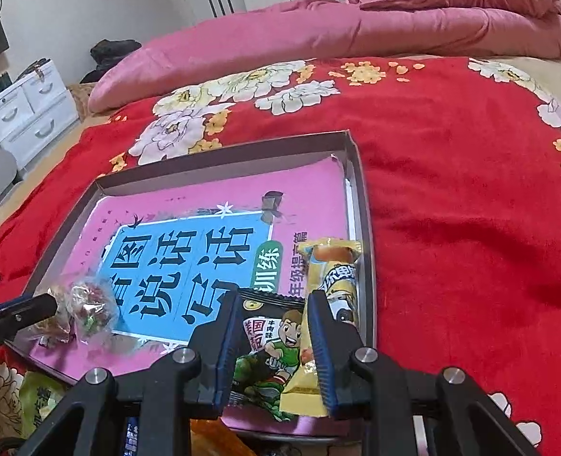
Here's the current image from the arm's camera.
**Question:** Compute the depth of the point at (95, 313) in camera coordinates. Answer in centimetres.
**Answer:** 17.4 cm

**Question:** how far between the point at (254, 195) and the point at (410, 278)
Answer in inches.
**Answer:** 5.8 in

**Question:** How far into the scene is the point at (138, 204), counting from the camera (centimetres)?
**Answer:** 29.4 cm

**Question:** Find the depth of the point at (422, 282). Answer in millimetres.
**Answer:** 160 mm

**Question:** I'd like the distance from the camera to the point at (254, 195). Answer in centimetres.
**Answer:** 25.4 cm

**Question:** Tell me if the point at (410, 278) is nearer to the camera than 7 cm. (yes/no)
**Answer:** no

